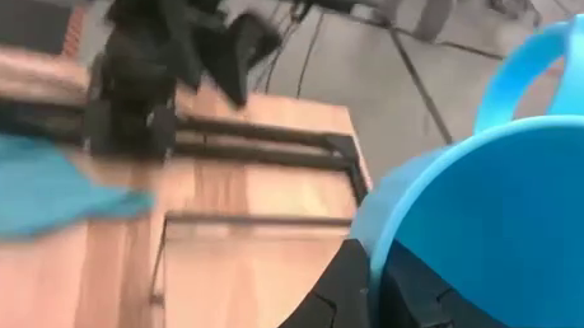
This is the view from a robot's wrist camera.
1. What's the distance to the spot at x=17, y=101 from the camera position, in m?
Close to 0.598 m.
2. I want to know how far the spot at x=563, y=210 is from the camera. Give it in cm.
The camera is 12.2 cm from the spot at x=563, y=210.
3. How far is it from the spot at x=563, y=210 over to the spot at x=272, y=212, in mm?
It's about 531 mm.
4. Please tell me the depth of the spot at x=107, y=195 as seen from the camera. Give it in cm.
Its depth is about 55.6 cm.
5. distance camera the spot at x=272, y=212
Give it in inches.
25.1 in from the camera.
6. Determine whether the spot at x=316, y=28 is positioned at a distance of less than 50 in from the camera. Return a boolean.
False
